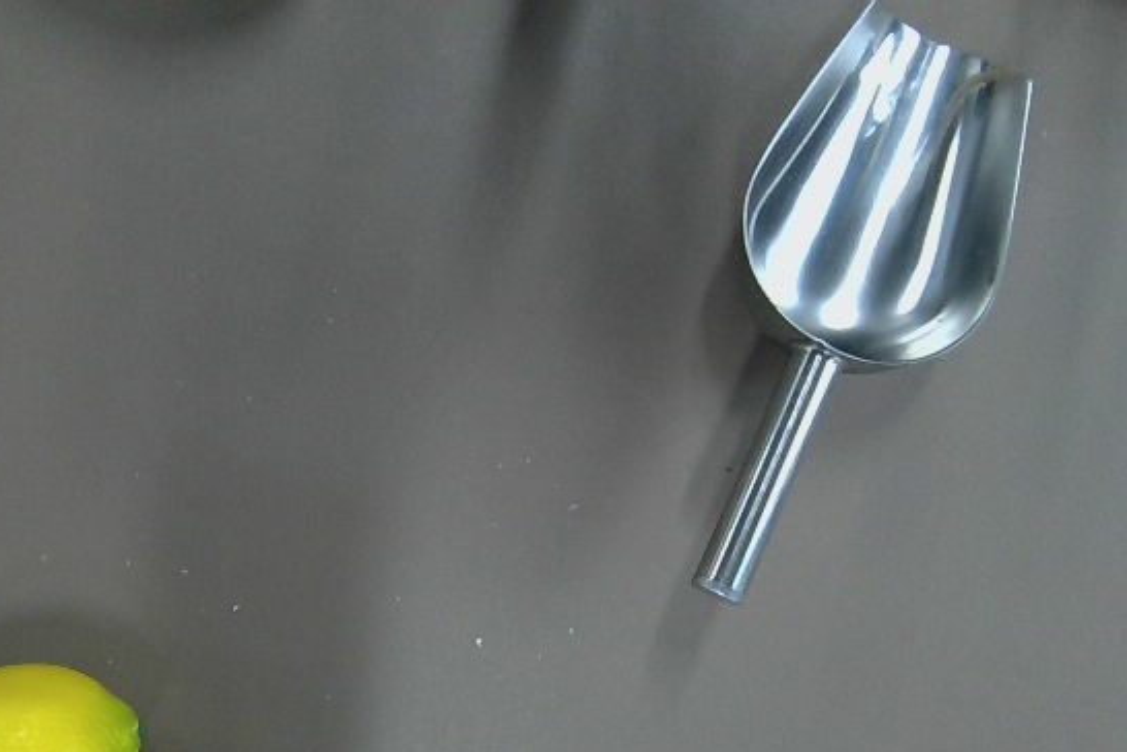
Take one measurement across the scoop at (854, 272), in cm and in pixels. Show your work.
Real size ≈ 22.4 cm
Edges: (697, 583), (965, 54)
Size in pixels = √((965 - 697)² + (583 - 54)²) = 593 px
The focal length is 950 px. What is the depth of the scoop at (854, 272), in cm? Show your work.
Depth = focal length × real size / size in pixels = 950 × 22.4 / 593 = 35.9 cm
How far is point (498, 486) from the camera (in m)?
0.38
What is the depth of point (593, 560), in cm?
37.9
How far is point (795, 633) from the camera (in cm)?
38.2
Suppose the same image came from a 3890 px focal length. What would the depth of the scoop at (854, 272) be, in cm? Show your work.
Depth = focal length × real size / size in pixels = 3890 × 22.4 / 593 = 146.9 cm
